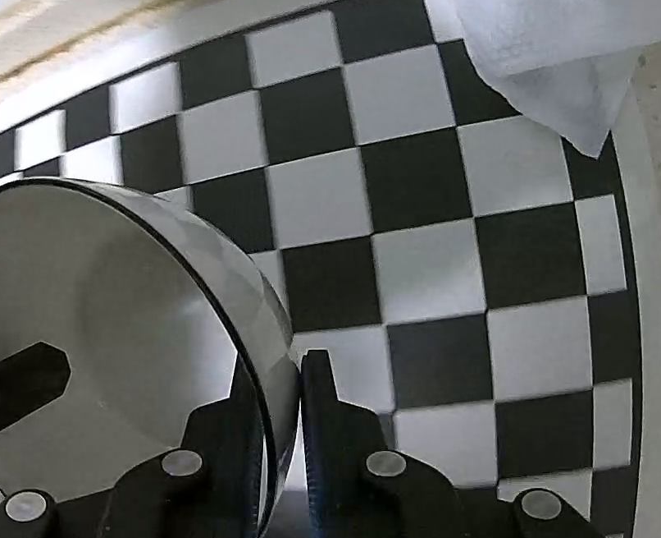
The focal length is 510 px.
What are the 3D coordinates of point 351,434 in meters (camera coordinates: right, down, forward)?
(0.004, 0.031, 0.090)

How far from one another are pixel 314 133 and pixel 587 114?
0.115 metres

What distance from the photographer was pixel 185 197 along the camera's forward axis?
0.229 meters

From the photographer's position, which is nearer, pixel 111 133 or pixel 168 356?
pixel 168 356

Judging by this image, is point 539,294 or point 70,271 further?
point 539,294

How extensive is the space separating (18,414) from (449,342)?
0.158 m

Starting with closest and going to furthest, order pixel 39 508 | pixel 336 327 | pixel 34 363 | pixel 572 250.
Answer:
pixel 39 508, pixel 34 363, pixel 572 250, pixel 336 327

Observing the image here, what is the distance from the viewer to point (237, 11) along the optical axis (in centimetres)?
21.8

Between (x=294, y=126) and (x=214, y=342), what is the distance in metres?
0.105

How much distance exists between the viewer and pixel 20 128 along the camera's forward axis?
268mm

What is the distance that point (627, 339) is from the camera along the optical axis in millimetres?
175

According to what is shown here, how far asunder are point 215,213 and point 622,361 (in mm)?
188

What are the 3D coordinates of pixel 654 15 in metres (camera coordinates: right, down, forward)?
(0.135, -0.098, 0.155)

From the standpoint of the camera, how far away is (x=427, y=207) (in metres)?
0.197

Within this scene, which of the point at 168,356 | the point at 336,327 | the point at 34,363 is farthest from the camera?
the point at 336,327

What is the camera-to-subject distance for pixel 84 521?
2.55 inches

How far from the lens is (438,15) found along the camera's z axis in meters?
0.190

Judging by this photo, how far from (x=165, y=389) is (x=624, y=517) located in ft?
0.651

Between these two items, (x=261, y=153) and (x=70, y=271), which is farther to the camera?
(x=261, y=153)

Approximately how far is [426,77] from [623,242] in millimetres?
104

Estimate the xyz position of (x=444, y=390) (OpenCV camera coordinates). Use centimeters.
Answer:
(4.7, 4.9, 19.8)

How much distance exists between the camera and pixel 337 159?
207mm

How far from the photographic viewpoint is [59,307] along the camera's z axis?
5.86 inches
